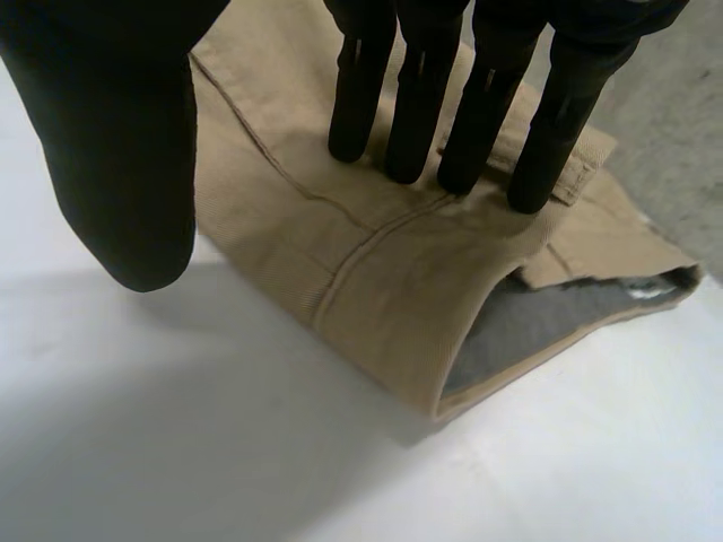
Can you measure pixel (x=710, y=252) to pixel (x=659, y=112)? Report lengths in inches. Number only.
7.2

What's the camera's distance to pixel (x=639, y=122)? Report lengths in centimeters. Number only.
56.5

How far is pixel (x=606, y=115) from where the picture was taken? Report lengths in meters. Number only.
0.594

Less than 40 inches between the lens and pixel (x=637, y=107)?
Yes

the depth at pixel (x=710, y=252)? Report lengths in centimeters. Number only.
52.0

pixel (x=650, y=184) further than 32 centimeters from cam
Yes

